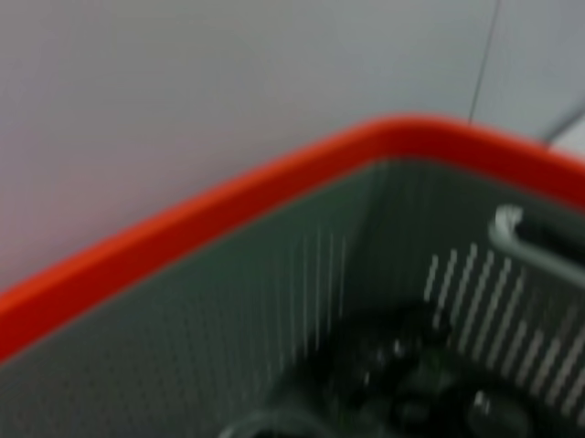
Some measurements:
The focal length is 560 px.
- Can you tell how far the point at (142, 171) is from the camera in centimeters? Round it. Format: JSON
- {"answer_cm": 26}
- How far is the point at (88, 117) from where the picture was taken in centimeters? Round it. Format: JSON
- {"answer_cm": 23}
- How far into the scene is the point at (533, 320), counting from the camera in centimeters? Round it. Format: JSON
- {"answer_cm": 33}
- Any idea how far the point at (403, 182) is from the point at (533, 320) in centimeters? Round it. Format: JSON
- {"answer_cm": 11}
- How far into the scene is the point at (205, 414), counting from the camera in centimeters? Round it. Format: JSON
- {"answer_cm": 32}
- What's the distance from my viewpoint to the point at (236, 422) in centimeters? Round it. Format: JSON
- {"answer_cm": 35}
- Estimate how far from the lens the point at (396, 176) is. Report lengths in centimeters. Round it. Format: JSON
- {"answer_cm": 32}
